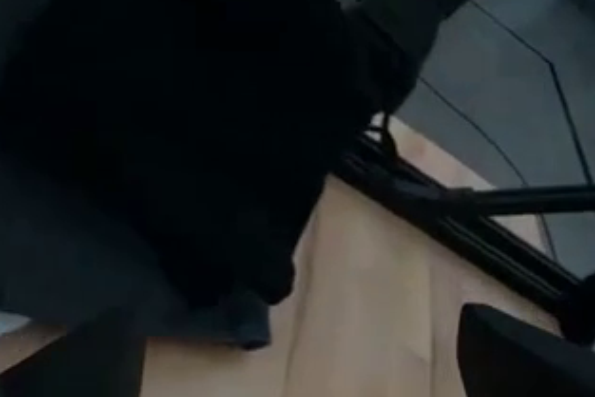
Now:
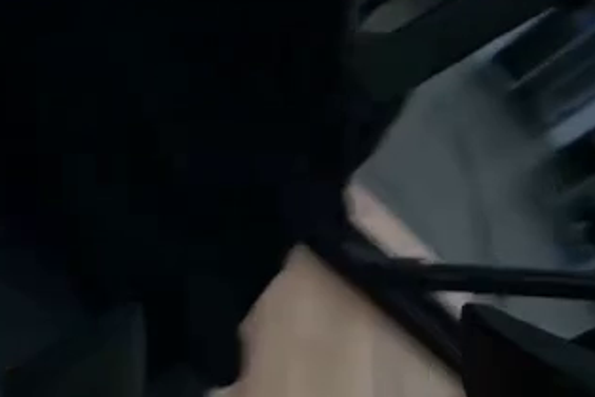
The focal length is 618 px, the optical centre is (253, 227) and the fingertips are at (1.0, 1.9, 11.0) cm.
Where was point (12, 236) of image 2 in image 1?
[93, 198]
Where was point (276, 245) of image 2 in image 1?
[308, 185]
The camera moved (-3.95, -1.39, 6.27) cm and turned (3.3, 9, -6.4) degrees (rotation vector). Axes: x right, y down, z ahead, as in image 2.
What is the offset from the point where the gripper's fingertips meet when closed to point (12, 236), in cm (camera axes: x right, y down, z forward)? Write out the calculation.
Match in image 1: (93, 198)
Lens distortion: small
Corrected for the turn = (93, 198) rotated by (-3.3, -9, 6.4) degrees = (-13, 209)
Shift in y = 209 - 236 = -27 px
Pixels from centre = 209 - 227 = -18 px
Depth = (focal length * move down - pixels from centre * move ahead) / shift = (618 * (-1.39) - (-18) * 6.27) / (-27) = (-859.02 - (-112.86)) / (-27) = -746.16 / (-27) = 27.6 cm
Right of the camera = (x - centre x) * depth / focal length = (12 - 253) * 27.6 / 618 = -10.8 cm
Down from the camera = (y - centre y) * depth / focal length = (236 - 227) * 27.6 / 618 = 0.4 cm
From the fingertips = (right, down, depth) - fingertips = (-10.8, 0.4, 27.6) - (1.0, 1.9, 11.0) = (-11.8, -1.5, 16.6) cm
If I closed now, would that point be between the fingertips? no
